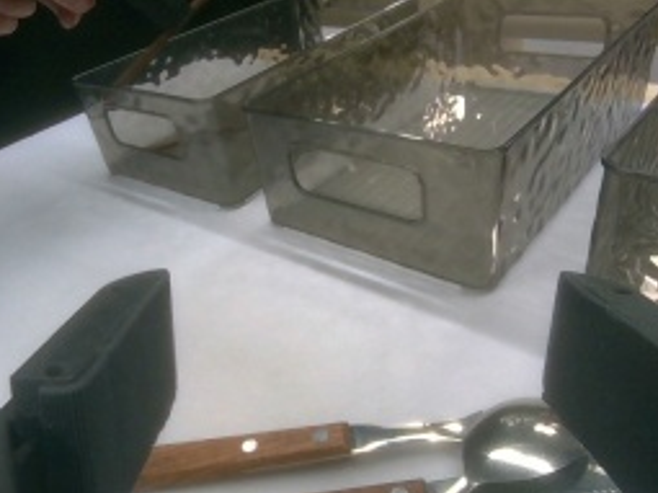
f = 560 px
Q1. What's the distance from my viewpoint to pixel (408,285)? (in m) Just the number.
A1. 0.290

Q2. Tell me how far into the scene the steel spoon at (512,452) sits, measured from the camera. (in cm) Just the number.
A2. 20.0

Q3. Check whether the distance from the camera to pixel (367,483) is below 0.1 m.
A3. nope

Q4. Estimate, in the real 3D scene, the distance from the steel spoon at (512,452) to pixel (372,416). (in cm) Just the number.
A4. 5.4

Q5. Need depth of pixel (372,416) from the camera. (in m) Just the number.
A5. 0.224

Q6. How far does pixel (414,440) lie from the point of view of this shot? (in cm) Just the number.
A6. 20.8

